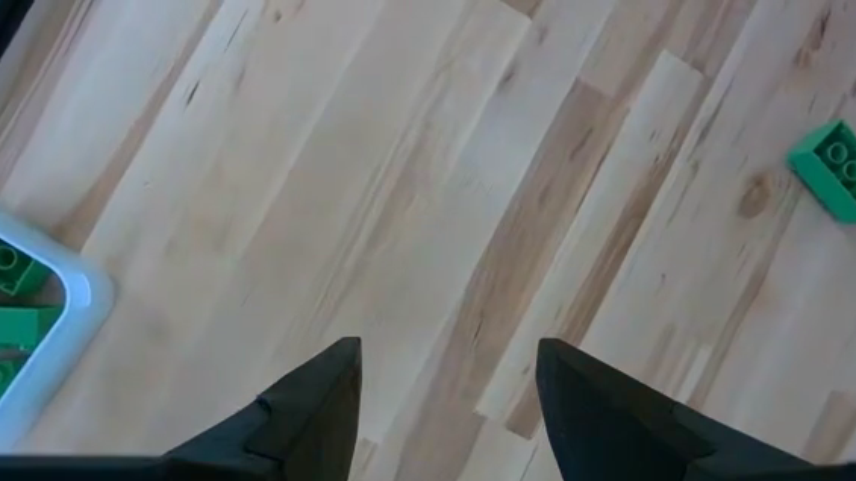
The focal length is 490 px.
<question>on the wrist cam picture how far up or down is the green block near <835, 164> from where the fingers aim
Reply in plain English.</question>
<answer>In the wrist view, the vertical jog that puts the tool tip in line with the green block near <835, 164> is 1.5 cm up.</answer>
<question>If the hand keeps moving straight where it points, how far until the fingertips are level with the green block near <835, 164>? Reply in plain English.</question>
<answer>Measured along the approach axis, the fingertips are short of the green block near <835, 164> by 24.1 cm.</answer>
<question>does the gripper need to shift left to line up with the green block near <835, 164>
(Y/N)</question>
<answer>N.</answer>
